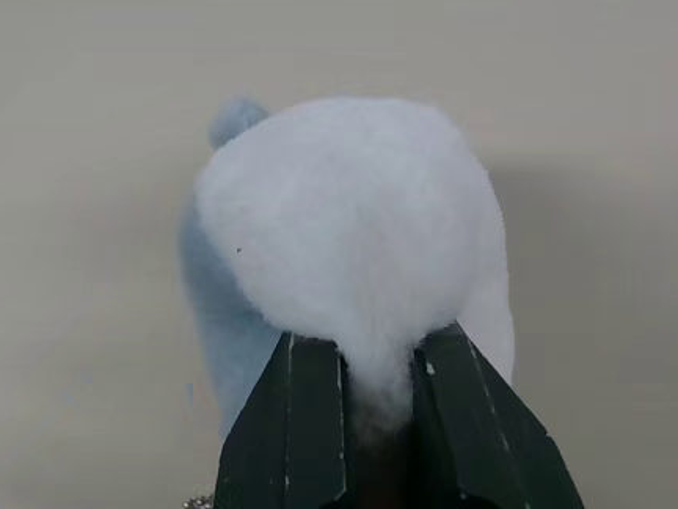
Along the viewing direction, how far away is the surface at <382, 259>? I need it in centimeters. Roughly 7.6 cm.
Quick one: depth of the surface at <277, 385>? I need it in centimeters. Roughly 6.8 cm.
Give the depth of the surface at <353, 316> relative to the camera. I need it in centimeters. Roughly 7.3 cm.
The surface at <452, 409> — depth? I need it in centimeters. Roughly 6.7 cm.
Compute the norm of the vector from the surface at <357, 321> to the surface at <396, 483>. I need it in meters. Roughly 0.020 m.
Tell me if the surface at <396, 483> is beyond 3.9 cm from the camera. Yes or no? Yes.
